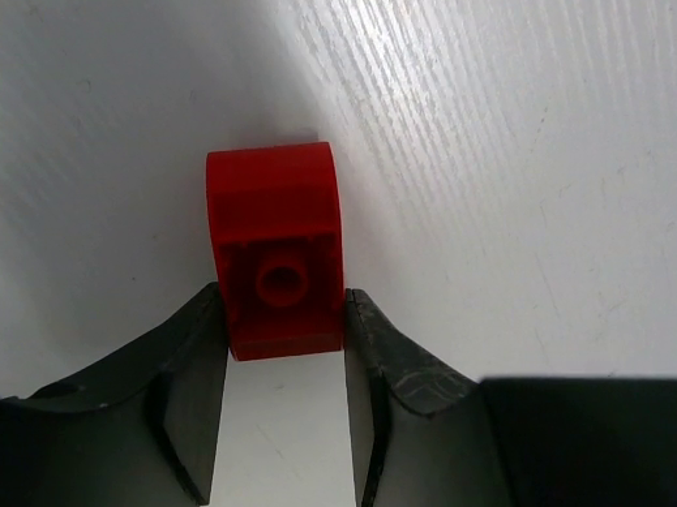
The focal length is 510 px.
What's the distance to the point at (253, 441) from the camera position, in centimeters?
18.6 cm or so.

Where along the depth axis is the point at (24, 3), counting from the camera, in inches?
Roughly 4.4 in.

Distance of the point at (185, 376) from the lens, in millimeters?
Close to 91 mm.

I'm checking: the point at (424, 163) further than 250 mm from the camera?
no

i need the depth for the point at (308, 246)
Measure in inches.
It's roughly 5.0 in from the lens.

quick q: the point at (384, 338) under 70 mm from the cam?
no

